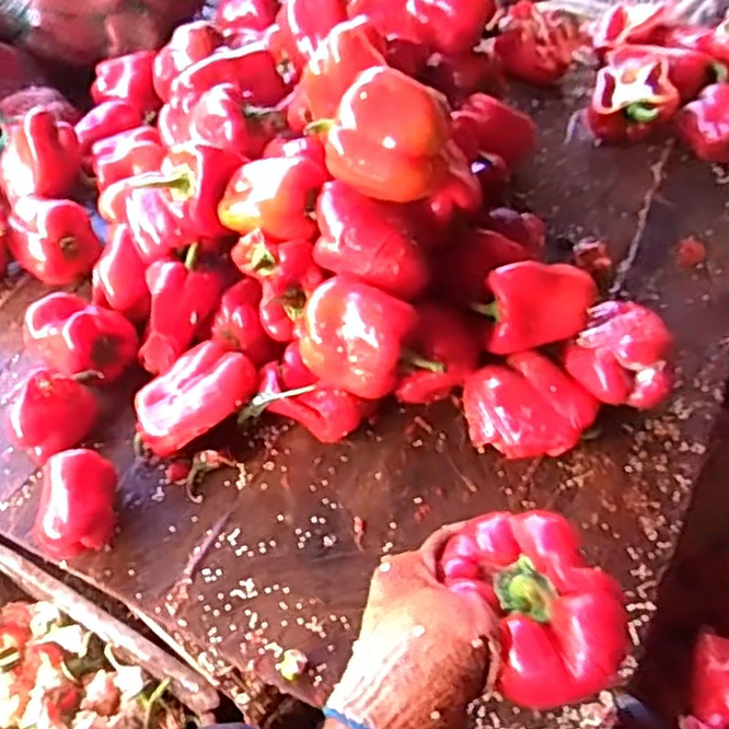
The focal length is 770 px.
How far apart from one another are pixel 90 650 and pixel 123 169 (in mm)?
561

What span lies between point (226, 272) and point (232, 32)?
487 mm

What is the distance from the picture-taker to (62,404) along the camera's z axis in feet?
2.370

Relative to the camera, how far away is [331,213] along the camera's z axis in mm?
722

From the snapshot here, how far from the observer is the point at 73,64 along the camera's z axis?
1.102 m

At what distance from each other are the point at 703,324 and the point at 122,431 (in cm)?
63.4

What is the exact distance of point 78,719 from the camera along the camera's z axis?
0.690m

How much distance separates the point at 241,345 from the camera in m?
0.776

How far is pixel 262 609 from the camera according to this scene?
0.665 metres

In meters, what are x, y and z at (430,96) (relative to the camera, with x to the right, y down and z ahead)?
(0.049, -0.216, 0.688)

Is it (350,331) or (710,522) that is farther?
(710,522)

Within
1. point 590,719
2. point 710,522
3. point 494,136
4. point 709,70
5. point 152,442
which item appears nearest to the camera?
point 590,719

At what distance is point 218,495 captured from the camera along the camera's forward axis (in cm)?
73.1

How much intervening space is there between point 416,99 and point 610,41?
653 millimetres

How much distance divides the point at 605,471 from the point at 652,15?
2.466 ft

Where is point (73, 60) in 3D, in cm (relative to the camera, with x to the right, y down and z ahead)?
(-41.3, -42.2, 110.0)

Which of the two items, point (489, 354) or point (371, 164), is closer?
point (371, 164)

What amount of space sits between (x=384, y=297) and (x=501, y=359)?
0.152m

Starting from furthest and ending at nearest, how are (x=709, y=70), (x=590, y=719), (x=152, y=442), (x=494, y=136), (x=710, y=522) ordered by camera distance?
(x=709, y=70) → (x=494, y=136) → (x=710, y=522) → (x=152, y=442) → (x=590, y=719)

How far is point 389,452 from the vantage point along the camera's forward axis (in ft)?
2.514

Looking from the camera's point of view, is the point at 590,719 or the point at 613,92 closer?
the point at 590,719

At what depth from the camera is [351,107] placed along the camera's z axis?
695 millimetres

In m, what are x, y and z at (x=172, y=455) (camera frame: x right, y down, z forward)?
(-0.192, 0.091, 0.744)
